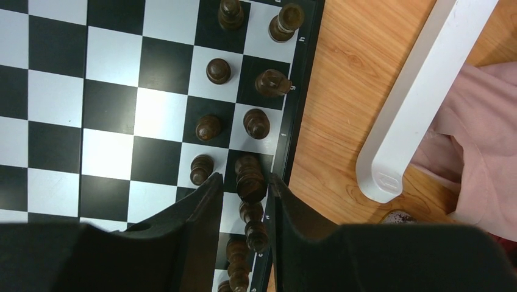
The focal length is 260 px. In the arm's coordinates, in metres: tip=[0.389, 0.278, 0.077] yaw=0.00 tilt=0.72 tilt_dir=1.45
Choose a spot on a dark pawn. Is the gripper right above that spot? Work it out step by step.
Dark pawn: pixel (217, 68)
Spot straight below the gripper: (243, 170)
Gap right in the picture ≈ -0.014 m
Gap up in the picture ≈ 0.061 m
Picture right, in the arm's axes = (cos(yaw), sin(yaw)) = (cos(0.00), sin(0.00)) = (1.000, 0.000)
Picture up, in the arm's axes = (-sin(yaw), cos(yaw)) = (0.000, 1.000)
Move = gap right × picture right + gap up × picture up = -0.014 × (1.000, 0.000) + 0.061 × (0.000, 1.000) = (-0.014, 0.061) m
Goal = tip + move = (0.389, 0.278) + (-0.014, 0.061) = (0.375, 0.339) m
Length of the move = √((-0.014)² + 0.061²) = 0.063 m
Lined up (within 0.02 m)? 0.063 ≥ 0.02, so no
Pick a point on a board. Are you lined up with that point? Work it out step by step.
Board: pixel (108, 92)
Spot straight below the gripper: (243, 170)
Gap right in the picture ≈ -0.084 m
Gap up in the picture ≈ 0.049 m
Picture right, in the arm's axes = (cos(yaw), sin(yaw)) = (cos(0.00), sin(0.00)) = (1.000, 0.000)
Picture up, in the arm's axes = (-sin(yaw), cos(yaw)) = (0.000, 1.000)
Move = gap right × picture right + gap up × picture up = -0.084 × (1.000, 0.000) + 0.049 × (0.000, 1.000) = (-0.084, 0.049) m
Goal = tip + move = (0.389, 0.278) + (-0.084, 0.049) = (0.305, 0.327) m
Length of the move = √((-0.084)² + 0.049²) = 0.097 m
Lined up (within 0.02 m)? 0.097 ≥ 0.02, so no
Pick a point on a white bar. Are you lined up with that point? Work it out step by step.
White bar: pixel (458, 17)
Spot straight below the gripper: (243, 170)
Gap right in the picture ≈ 0.143 m
Gap up in the picture ≈ 0.098 m
Picture right, in the arm's axes = (cos(yaw), sin(yaw)) = (cos(0.00), sin(0.00)) = (1.000, 0.000)
Picture up, in the arm's axes = (-sin(yaw), cos(yaw)) = (0.000, 1.000)
Move = gap right × picture right + gap up × picture up = 0.143 × (1.000, 0.000) + 0.098 × (0.000, 1.000) = (0.143, 0.098) m
Goal = tip + move = (0.389, 0.278) + (0.143, 0.098) = (0.532, 0.376) m
Length of the move = √(0.143² + 0.098²) = 0.173 m
Lined up (within 0.02 m)? 0.173 ≥ 0.02, so no
